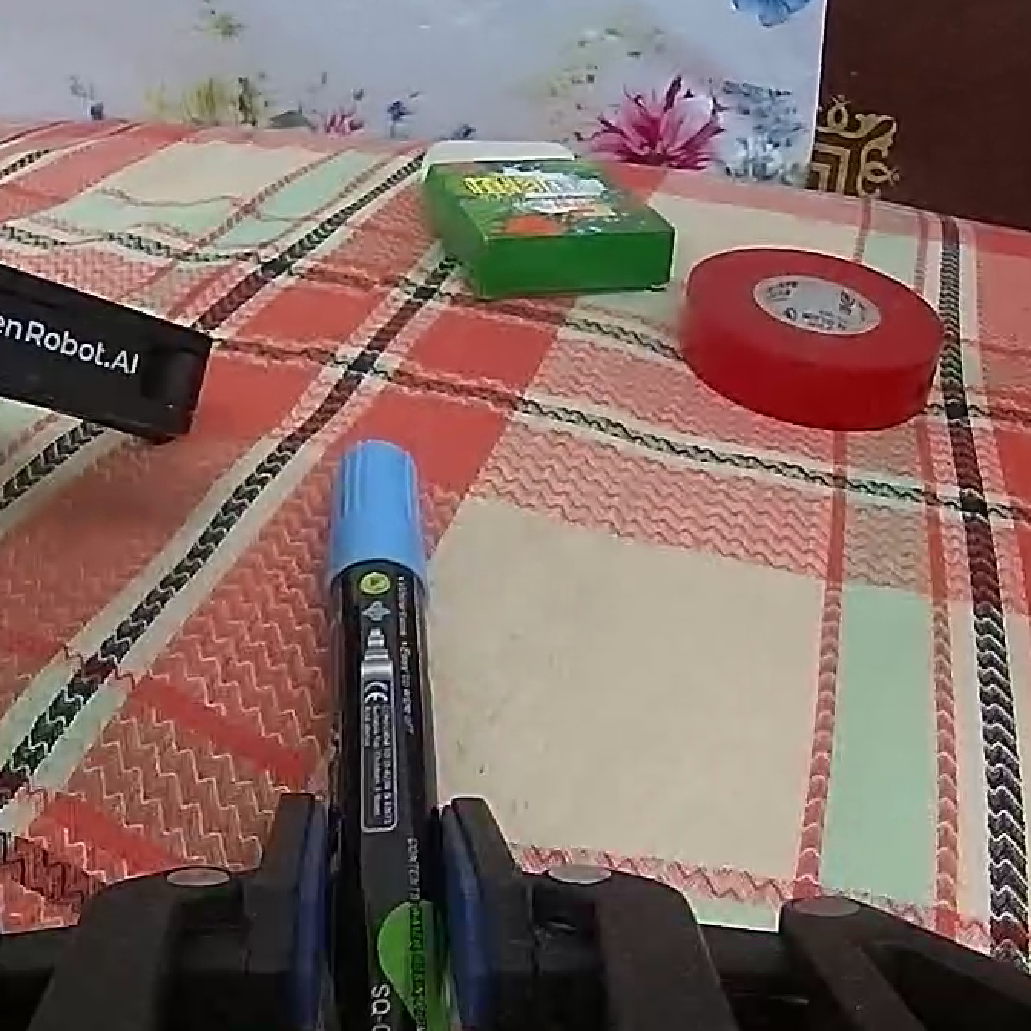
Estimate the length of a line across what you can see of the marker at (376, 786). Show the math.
Actual size: about 1.2 cm
Endpoints: (328, 787), (434, 785)
Size in pixels = sqrt((434 - 328)^2 + (787 - 785)^2) = 106 px
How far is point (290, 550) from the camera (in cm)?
21.1
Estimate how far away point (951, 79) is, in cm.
36.9
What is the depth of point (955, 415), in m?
0.260
